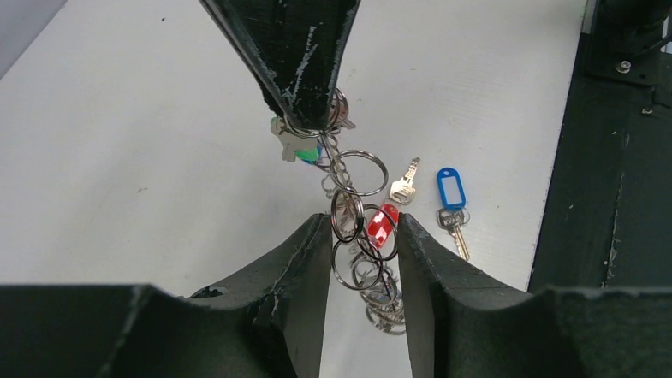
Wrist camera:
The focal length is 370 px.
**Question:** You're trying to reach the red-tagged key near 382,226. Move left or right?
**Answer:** right

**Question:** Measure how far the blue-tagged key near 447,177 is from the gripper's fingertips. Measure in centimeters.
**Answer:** 23.4cm

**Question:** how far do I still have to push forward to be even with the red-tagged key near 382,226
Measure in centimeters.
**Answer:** 11.1cm

